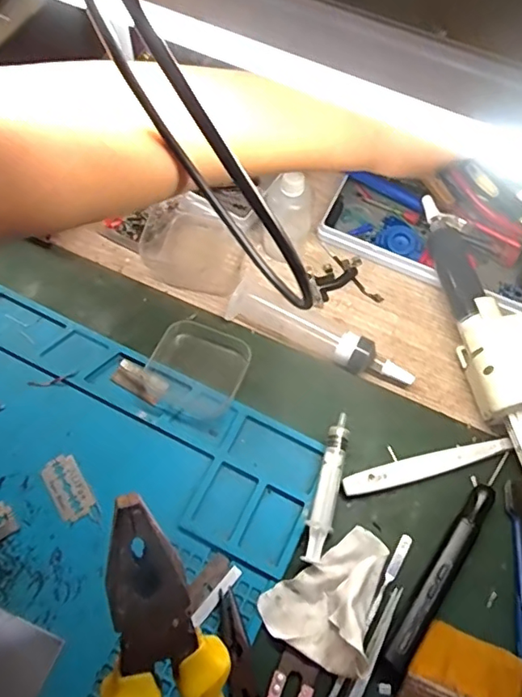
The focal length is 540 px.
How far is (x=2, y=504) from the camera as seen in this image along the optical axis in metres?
0.333

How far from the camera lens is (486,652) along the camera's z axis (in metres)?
0.305

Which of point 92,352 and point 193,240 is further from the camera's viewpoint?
point 193,240

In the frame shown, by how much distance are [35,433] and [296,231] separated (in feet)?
0.742

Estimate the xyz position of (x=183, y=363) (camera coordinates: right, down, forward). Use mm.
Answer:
(-56, 11, 388)

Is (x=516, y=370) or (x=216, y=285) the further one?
(x=216, y=285)

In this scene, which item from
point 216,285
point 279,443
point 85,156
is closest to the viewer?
point 85,156

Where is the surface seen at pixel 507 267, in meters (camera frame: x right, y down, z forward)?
(0.194, -0.064, 0.427)

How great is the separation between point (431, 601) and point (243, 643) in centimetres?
11.0

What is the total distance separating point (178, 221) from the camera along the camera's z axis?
1.391ft

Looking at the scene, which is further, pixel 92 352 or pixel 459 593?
pixel 92 352

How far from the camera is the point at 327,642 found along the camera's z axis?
0.308 meters

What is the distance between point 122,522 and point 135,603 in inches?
1.33

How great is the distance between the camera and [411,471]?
1.151 feet

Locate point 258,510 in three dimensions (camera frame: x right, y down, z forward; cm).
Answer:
(-0.1, 10.1, 33.8)

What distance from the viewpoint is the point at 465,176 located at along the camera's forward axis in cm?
44.1

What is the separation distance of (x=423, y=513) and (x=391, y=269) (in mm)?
189

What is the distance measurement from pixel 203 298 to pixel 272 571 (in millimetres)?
197

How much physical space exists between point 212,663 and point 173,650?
17 millimetres

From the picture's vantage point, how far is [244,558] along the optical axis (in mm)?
324

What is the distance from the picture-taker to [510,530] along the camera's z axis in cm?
34.3

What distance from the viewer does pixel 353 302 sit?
1.362ft

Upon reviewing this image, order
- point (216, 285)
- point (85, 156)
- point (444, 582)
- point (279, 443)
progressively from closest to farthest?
point (85, 156) < point (444, 582) < point (279, 443) < point (216, 285)
